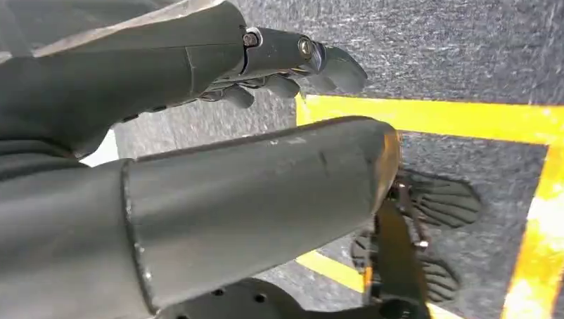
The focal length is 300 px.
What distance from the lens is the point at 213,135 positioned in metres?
0.958

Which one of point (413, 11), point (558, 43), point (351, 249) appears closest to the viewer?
point (558, 43)

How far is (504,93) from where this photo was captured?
1.477 ft

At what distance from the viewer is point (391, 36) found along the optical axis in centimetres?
53.8

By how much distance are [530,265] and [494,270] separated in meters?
0.055

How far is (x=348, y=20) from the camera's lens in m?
0.582

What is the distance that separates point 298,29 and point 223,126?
0.382 meters

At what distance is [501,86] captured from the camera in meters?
0.451

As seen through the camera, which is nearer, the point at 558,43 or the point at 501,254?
the point at 558,43

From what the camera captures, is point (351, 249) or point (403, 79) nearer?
point (403, 79)

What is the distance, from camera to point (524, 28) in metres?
0.417

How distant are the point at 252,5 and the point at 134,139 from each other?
2.914ft

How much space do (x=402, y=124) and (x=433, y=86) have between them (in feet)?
0.282

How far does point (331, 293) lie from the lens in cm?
80.0

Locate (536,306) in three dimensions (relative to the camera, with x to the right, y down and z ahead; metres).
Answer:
(0.432, 0.250, 0.495)

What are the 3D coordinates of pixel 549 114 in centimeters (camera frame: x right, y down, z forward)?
(38.6, -6.5, 42.2)

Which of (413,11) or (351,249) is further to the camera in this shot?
(351,249)

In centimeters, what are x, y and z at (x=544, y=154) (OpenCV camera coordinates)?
(39.2, -0.8, 43.6)

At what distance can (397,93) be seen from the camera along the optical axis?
55.6 centimetres

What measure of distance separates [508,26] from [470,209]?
0.294m

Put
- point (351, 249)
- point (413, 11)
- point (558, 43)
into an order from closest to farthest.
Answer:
point (558, 43)
point (413, 11)
point (351, 249)

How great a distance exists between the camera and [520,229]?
1.579ft

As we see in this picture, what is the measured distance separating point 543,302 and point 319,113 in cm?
52.7
